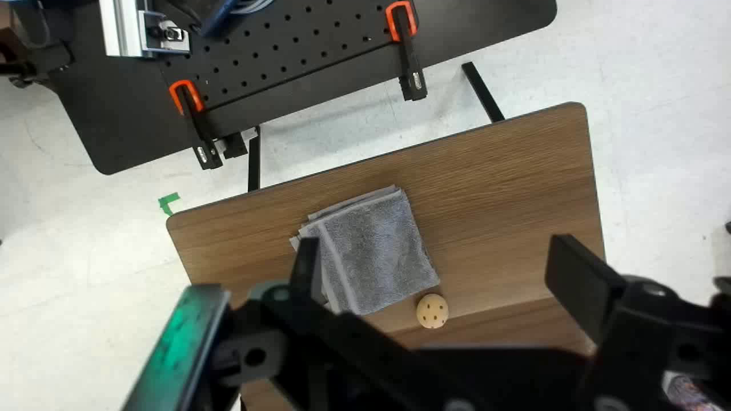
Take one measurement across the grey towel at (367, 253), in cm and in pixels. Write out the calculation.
True size ≈ 17.7 cm
Edge pixels: (347, 200), (387, 305)
Size in the image = √((387 - 347)² + (305 - 200)²) = 112 px
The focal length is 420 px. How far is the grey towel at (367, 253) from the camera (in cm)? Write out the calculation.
Distance = focal length · true size / size in the image = 420 · 17.7 / 112 = 66.4 cm
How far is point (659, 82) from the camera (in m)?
1.277
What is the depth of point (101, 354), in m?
1.559
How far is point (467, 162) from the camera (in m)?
0.601
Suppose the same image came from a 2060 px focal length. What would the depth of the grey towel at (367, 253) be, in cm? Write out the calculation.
Distance = focal length · true size / size in the image = 2060 · 17.7 / 112 = 325.6 cm
